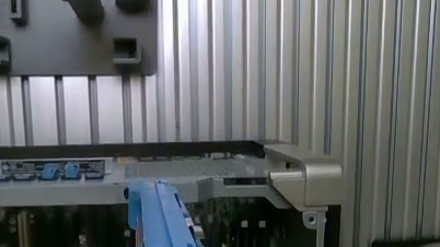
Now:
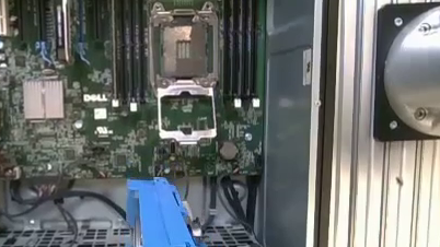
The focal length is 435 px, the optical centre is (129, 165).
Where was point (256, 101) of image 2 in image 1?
out of view
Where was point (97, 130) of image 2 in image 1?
out of view
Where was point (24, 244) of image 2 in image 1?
out of view
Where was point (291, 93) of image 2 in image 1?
out of view
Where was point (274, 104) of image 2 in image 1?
out of view
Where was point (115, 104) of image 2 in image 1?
out of view
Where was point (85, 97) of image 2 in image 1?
out of view
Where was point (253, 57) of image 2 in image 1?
out of view
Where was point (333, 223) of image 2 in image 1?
out of view
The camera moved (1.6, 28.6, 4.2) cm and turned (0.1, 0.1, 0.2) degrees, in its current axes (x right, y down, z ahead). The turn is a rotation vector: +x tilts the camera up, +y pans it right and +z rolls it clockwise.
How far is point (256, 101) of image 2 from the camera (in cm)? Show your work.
Same point in image 1: out of view, so can't triangulate
Estimated depth ≈ 48.7 cm
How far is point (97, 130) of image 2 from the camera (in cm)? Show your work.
Same point in image 1: out of view, so can't triangulate
Estimated depth ≈ 50.3 cm
